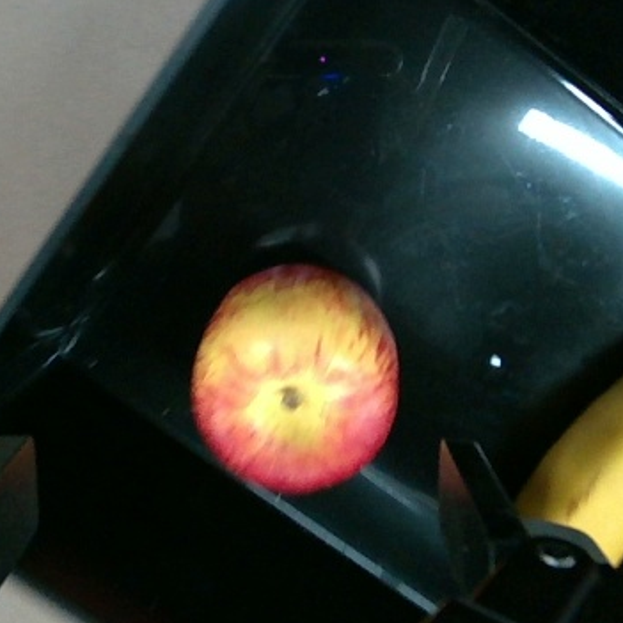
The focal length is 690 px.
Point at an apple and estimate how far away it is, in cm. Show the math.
Pixel: (297, 355)
Edge pixels: (295, 265), (295, 494)
Size in the image = 494 - 265 = 229 px
Physical size ≈ 7.9 cm
Depth = focal length * physical size / size in the image = 690 * 7.9 / 229 = 23.8 cm
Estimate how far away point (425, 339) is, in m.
0.286
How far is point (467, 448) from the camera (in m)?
0.143
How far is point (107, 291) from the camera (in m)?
0.294
